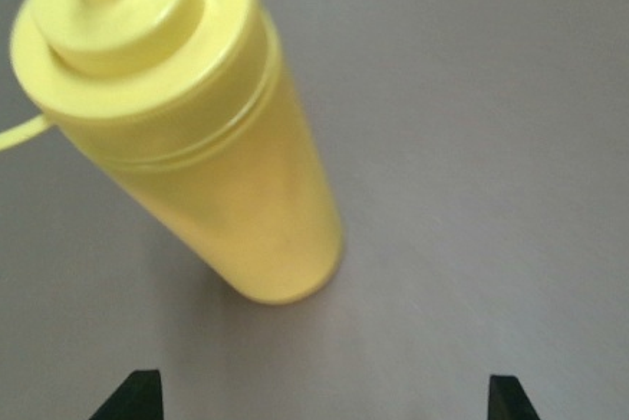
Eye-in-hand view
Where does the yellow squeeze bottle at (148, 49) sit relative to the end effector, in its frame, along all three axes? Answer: Move the gripper 3.9 cm to the left, 9.4 cm up and 2.7 cm back.
